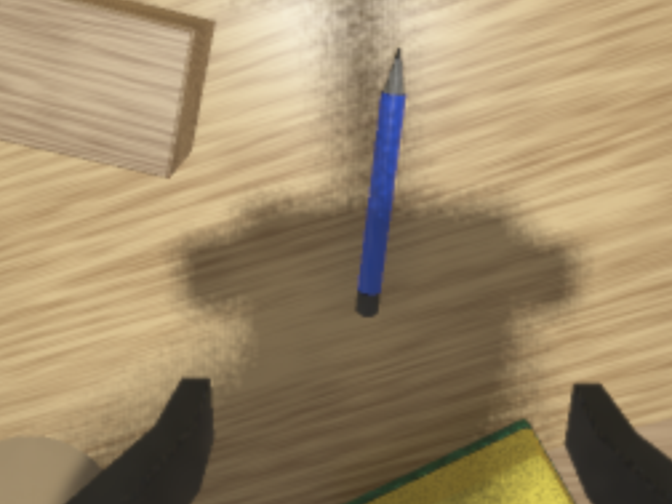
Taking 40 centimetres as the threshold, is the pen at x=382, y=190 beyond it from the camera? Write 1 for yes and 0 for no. 0
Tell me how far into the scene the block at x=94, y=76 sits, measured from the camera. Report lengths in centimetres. 23.5 centimetres
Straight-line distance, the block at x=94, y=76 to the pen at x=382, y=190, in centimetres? 11.3 centimetres
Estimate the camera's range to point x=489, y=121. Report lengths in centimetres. 28.0 centimetres
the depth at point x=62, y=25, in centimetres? 22.9 centimetres
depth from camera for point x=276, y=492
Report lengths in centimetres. 34.7 centimetres
